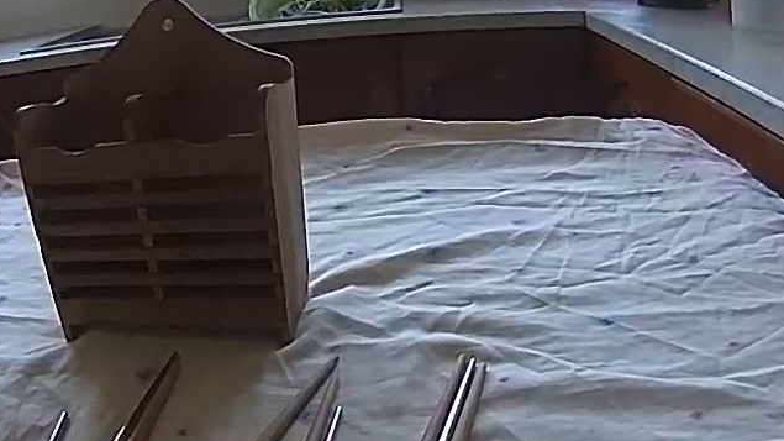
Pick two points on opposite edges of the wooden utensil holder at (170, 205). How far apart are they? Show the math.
Physical size ~ 19.2 cm
Edges: (146, 4), (174, 335)
Apparent size = sqrt((174 - 146)**2 + (335 - 4)**2) = 332 px
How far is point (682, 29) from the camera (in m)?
1.05
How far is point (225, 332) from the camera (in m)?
0.42
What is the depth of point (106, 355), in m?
0.41
